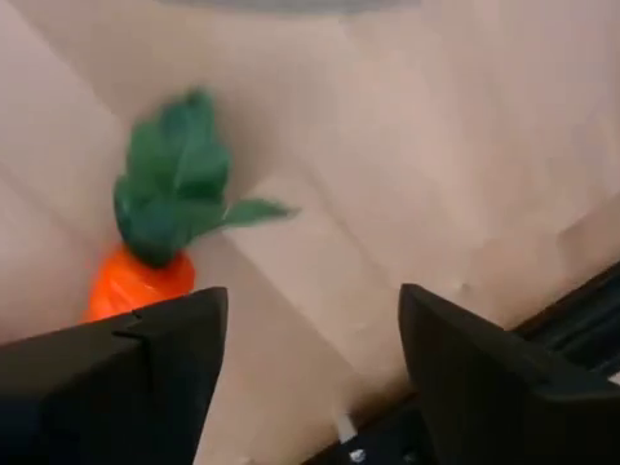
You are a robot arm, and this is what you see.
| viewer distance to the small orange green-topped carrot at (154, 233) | 16.1 cm |
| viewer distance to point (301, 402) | 26.3 cm |
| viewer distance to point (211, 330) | 8.7 cm |
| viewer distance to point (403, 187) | 20.8 cm |
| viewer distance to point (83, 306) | 19.0 cm |
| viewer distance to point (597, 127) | 22.3 cm |
